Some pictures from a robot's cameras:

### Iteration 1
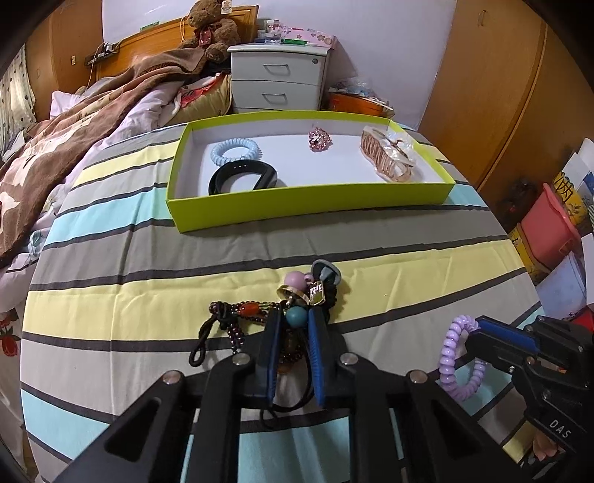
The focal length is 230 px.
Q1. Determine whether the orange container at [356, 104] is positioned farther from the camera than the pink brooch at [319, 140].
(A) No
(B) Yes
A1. (B)

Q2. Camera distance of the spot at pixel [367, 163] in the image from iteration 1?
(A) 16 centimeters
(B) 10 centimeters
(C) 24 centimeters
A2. (C)


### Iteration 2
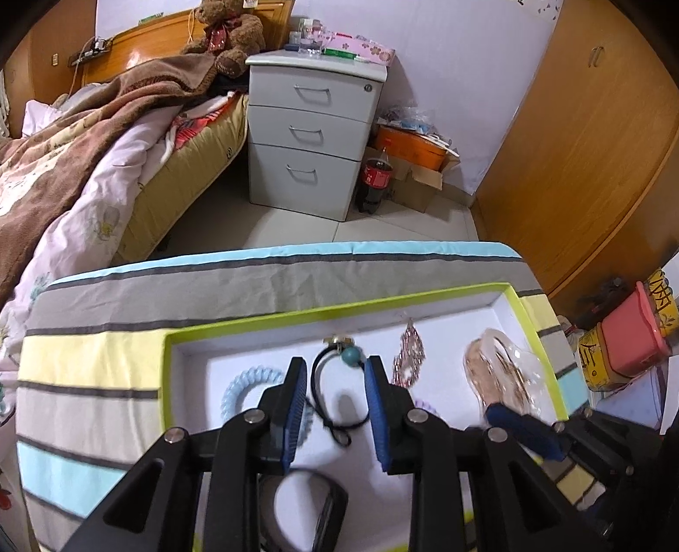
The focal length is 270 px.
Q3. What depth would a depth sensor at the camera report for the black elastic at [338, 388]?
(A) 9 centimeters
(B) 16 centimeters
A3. (B)

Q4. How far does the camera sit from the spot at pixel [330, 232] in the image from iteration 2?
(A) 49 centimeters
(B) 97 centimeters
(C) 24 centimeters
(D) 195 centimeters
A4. (B)

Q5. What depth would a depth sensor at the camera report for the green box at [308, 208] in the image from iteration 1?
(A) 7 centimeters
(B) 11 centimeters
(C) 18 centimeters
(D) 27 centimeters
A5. (C)

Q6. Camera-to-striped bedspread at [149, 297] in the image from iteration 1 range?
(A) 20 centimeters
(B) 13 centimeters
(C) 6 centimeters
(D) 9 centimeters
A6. (B)

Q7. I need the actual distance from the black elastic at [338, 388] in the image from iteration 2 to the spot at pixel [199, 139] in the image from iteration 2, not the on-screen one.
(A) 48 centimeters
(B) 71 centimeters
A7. (B)

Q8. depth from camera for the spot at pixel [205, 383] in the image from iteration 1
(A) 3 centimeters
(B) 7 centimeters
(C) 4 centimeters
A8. (B)

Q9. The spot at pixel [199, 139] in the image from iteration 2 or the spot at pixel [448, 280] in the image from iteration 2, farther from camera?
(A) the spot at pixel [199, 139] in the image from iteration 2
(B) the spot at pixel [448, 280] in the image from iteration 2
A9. (A)

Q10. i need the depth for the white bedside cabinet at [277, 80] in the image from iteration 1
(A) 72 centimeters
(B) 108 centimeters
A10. (A)

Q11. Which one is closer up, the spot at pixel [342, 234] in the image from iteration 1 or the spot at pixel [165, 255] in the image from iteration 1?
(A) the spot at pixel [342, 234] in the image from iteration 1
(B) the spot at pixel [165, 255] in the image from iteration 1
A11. (B)

